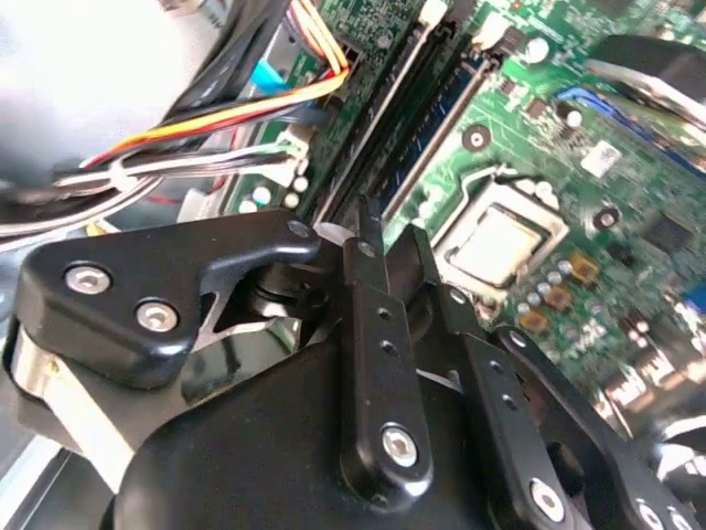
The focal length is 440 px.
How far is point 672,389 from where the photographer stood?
241 millimetres

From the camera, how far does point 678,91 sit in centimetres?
10.7

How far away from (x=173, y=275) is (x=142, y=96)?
0.15 m

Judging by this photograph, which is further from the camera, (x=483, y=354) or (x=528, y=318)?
(x=528, y=318)

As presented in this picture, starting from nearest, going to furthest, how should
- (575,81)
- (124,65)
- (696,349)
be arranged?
(575,81) → (124,65) → (696,349)

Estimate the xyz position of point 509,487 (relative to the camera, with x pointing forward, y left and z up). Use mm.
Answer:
(67, -24, -35)

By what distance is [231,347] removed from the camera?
0.27 m

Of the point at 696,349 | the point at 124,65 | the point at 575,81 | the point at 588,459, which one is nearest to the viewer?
the point at 588,459

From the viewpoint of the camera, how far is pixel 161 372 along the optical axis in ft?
0.23

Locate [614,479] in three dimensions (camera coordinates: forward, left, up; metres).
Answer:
(0.083, -0.051, -0.042)

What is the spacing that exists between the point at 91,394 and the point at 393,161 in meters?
0.14

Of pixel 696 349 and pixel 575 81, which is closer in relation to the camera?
pixel 575 81

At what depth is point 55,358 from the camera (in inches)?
2.84

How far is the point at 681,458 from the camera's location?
190mm

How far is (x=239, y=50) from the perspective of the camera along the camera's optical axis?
124 mm

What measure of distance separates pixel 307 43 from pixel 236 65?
0.02 meters

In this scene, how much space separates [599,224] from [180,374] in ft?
0.64

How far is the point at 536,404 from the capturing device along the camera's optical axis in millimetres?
105

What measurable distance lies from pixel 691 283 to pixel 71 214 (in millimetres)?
275

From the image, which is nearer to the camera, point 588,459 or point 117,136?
point 588,459

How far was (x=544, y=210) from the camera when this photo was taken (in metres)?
0.20

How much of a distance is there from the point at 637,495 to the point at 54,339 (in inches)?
4.20

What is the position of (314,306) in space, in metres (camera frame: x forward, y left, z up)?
(0.115, 0.010, -0.012)
